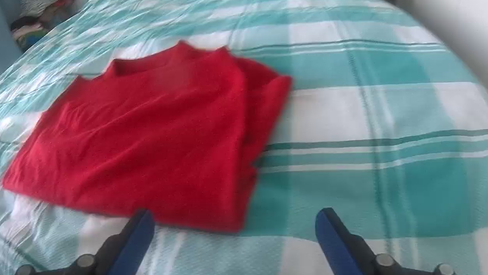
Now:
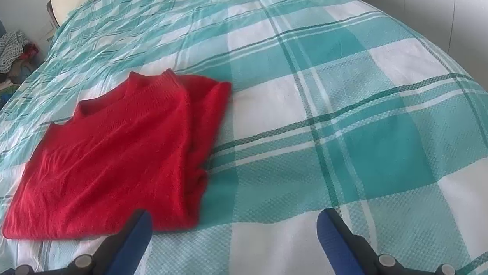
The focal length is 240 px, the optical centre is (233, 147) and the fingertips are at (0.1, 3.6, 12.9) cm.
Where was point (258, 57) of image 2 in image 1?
[322, 59]
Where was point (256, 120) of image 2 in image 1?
[316, 126]
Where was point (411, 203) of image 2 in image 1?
[451, 249]
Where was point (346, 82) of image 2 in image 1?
[410, 110]
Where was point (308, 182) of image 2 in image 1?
[363, 207]
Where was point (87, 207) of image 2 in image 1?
[110, 180]
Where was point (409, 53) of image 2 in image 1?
[469, 97]
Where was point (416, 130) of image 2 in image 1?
[466, 177]
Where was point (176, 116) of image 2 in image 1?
[229, 101]
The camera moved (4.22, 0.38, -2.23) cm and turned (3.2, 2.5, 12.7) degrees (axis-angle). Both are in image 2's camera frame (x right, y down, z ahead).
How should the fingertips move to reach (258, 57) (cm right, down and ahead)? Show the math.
Same point in image 1: (322, 59)
Lens distortion: too large to triangulate
Estimated depth: about 30.6 cm
Right of the camera: about 3.5 cm
Down from the camera: about -12.0 cm
From the fingertips = (right, down, depth) - fingertips = (3.5, -12.0, 30.6) - (0.1, 3.6, 12.9) = (3.4, -15.6, 17.7) cm
If I closed now, would that point be between the fingertips? no
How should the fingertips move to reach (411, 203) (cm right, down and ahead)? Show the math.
Same point in image 1: (451, 249)
Lens distortion: too large to triangulate
Estimated depth: about 13.7 cm
Right of the camera: about 13.2 cm
Down from the camera: about 4.1 cm
From the fingertips = (right, down, depth) - fingertips = (13.2, 4.1, 13.7) - (0.1, 3.6, 12.9) = (13.1, 0.5, 0.8) cm
If I closed now, would that point be between the fingertips? no
